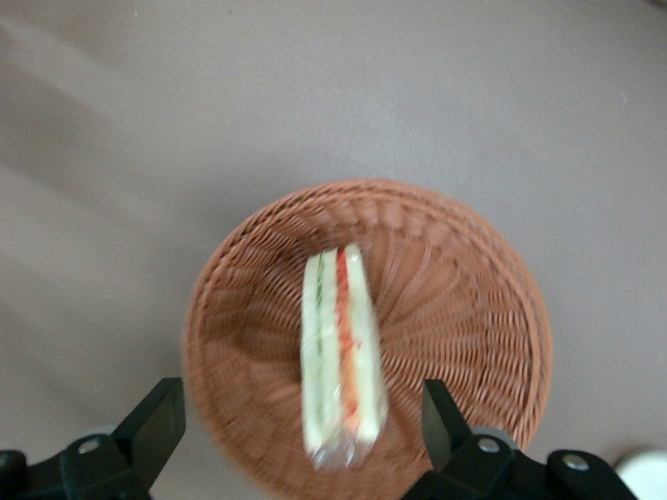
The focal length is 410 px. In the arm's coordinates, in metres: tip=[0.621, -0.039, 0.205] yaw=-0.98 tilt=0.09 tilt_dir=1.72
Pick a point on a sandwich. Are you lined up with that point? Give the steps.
Sandwich: pixel (340, 349)
Going straight down, the gripper lands at: (333, 302)
Error right in the picture: about 0.007 m
Error up in the picture: about -0.027 m
Picture right, in the arm's axes = (cos(yaw), sin(yaw)) = (cos(-0.98), sin(-0.98)) = (0.557, -0.830)
Picture up, in the arm's axes = (-sin(yaw), cos(yaw)) = (0.830, 0.557)
Move = error right * picture right + error up * picture up = 0.007 * (0.557, -0.830) + (-0.027) * (0.830, 0.557) = (-0.019, -0.021) m
New position = tip + move = (0.621, -0.039) + (-0.019, -0.021) = (0.602, -0.060) m
Length of the move = sqrt((-0.019)^2 + (-0.021)^2) = 0.028 m
Lined up (within 0.02 m)? 0.028 >= 0.02, so no
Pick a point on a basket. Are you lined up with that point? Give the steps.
Basket: pixel (459, 302)
Going straight down, the gripper lands at: (333, 302)
Error right in the picture: about 0.105 m
Error up in the picture: about -0.014 m
Picture right, in the arm's axes = (cos(yaw), sin(yaw)) = (cos(-0.98), sin(-0.98)) = (0.557, -0.830)
Picture up, in the arm's axes = (-sin(yaw), cos(yaw)) = (0.830, 0.557)
Move = error right * picture right + error up * picture up = 0.105 * (0.557, -0.830) + (-0.014) * (0.830, 0.557) = (0.047, -0.095) m
New position = tip + move = (0.621, -0.039) + (0.047, -0.095) = (0.668, -0.134) m
Length of the move = sqrt(0.047^2 + (-0.095)^2) = 0.106 m
Lined up (within 0.02 m)? 0.106 >= 0.02, so no
